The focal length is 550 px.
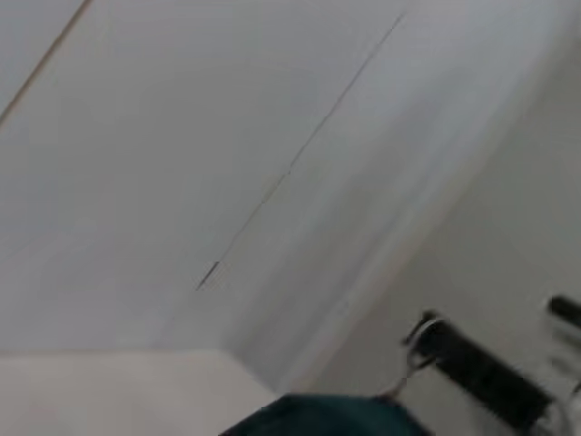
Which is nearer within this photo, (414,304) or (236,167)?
(236,167)

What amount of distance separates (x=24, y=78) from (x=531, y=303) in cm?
155.1

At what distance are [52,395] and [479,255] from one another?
1.351 metres

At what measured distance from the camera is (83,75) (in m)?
0.374

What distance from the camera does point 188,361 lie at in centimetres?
79.8

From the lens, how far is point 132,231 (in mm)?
514

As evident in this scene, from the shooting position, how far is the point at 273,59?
20.59 inches

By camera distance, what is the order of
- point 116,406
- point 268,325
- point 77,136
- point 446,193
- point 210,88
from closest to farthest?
point 77,136 → point 210,88 → point 116,406 → point 268,325 → point 446,193

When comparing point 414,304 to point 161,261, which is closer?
point 161,261

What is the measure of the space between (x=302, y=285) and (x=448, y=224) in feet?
2.654

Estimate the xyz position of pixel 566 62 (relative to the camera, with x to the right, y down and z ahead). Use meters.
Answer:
(0.819, -0.461, 1.625)

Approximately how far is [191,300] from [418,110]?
1.621 ft

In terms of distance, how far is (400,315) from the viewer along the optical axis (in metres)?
1.633

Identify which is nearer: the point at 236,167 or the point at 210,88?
the point at 210,88

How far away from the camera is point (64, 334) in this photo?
21.11 inches

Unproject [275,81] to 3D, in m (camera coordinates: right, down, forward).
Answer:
(-0.009, -0.138, 0.547)

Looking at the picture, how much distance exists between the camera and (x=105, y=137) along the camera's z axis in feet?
1.384

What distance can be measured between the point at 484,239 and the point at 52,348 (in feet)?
4.449

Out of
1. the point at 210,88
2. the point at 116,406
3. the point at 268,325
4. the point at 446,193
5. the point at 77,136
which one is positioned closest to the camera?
the point at 77,136

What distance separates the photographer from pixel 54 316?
50.7cm

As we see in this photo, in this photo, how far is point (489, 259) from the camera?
161.7cm

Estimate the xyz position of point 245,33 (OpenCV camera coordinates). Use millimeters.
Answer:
(-33, -159, 471)

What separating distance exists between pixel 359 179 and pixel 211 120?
0.426m
